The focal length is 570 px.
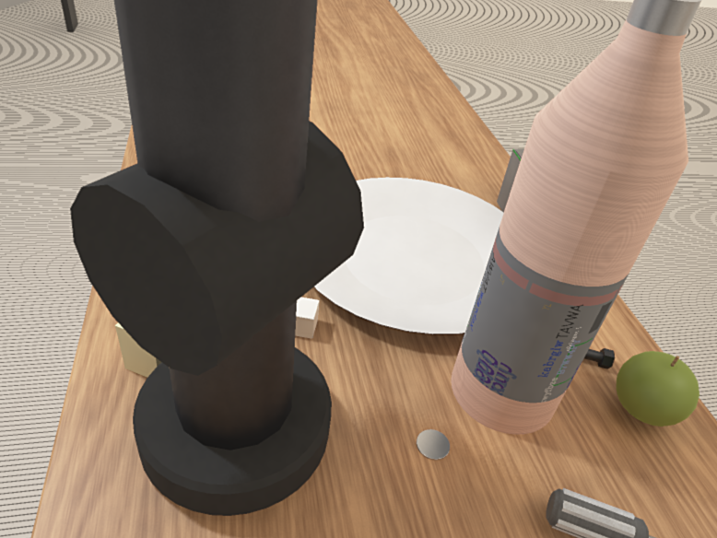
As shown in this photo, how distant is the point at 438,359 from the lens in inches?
19.58

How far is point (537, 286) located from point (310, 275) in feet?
0.49

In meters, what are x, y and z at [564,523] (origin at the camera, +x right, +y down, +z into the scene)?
(0.135, 0.167, 0.374)

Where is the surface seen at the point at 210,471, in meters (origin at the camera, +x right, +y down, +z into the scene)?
(-0.093, 0.127, 0.357)

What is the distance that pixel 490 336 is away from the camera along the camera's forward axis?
0.40m

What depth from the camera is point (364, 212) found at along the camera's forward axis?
0.65m

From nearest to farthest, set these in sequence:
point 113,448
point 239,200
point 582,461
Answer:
point 239,200
point 113,448
point 582,461

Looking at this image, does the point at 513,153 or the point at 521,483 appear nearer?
the point at 521,483

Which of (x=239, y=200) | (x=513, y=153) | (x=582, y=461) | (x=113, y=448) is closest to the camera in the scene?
(x=239, y=200)

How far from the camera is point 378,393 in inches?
18.18

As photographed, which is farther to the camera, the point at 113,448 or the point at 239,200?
the point at 113,448

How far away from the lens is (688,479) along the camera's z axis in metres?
0.43

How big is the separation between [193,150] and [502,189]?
1.716ft

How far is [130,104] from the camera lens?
245 mm

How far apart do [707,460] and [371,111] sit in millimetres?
637

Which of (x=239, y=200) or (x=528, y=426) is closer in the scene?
(x=239, y=200)

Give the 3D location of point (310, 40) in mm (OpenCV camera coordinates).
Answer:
(-20, -94, 233)

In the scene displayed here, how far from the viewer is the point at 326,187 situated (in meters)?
0.30

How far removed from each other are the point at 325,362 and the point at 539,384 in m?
0.17

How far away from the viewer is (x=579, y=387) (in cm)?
49.0

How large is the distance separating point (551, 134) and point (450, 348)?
0.24m

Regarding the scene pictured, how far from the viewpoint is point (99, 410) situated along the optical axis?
422mm

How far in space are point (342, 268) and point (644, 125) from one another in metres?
0.33
